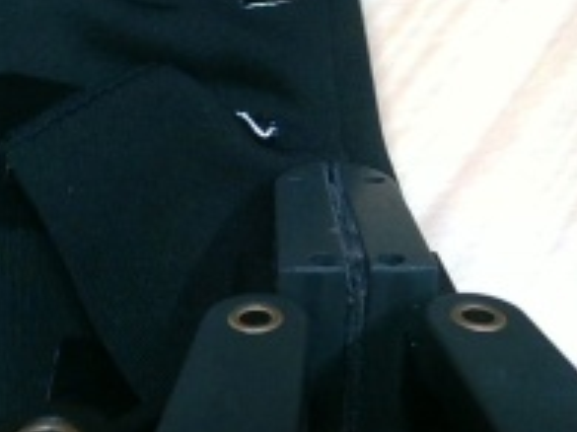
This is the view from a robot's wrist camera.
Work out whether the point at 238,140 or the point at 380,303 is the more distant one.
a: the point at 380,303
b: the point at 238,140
b
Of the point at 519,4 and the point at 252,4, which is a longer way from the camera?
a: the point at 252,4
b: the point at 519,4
b
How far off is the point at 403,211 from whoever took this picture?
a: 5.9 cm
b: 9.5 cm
b
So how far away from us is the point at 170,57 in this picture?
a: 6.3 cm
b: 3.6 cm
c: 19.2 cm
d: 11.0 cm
d
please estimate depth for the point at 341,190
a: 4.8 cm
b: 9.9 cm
b
